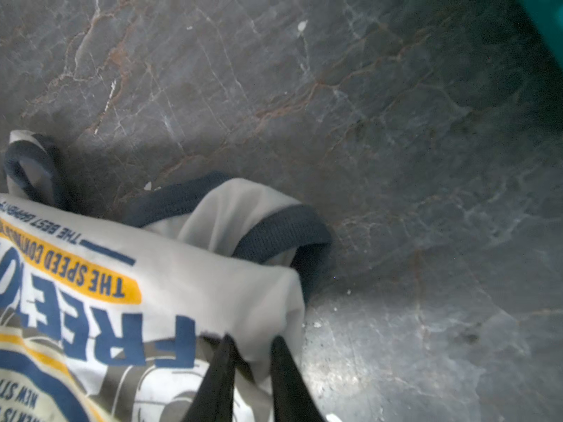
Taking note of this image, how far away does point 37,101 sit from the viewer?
0.14m

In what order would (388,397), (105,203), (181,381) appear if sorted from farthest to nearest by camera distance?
(105,203), (388,397), (181,381)

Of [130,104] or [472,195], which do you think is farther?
[130,104]

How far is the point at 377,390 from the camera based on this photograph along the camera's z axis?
11.6 centimetres

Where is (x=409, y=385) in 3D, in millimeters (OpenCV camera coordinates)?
(57, 74, 113)

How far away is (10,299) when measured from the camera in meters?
0.11

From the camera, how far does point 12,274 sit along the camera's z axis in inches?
4.33

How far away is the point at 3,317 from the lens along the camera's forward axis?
11.0 centimetres

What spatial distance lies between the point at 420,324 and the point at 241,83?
0.435 ft

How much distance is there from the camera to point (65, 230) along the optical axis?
102 mm

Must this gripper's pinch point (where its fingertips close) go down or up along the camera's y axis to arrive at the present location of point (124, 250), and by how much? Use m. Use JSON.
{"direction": "up", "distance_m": 0.035}

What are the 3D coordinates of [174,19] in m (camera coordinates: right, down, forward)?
(-0.057, -0.095, 0.119)

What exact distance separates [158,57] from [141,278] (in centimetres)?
11.0

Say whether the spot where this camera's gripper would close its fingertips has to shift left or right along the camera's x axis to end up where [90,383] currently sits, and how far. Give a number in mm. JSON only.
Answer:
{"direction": "left", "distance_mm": 77}

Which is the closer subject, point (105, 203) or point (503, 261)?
point (503, 261)

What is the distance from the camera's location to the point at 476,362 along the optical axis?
10.8 cm

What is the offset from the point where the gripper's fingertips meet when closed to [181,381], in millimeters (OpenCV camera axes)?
(-30, 15, -1)

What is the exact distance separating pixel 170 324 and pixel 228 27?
13.0 centimetres

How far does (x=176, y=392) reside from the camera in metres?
0.09

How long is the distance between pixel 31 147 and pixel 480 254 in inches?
9.20

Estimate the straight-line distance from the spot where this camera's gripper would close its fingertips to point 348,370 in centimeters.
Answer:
5.4

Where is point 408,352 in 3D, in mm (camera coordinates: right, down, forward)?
(55, 59, 112)

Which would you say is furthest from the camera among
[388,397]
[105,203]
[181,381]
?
[105,203]

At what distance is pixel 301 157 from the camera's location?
0.373 feet

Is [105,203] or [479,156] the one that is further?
[105,203]

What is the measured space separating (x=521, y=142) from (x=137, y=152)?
17.6cm

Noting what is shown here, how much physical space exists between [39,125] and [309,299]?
0.20 meters
